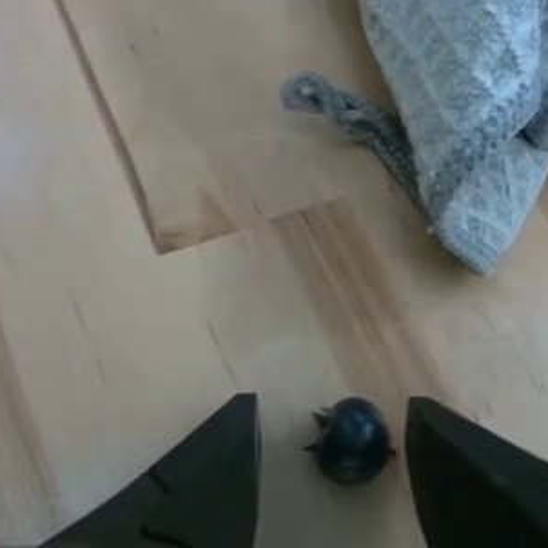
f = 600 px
For a two-finger grasp, how wide is the small dark ball (mm)? Digits only.
14
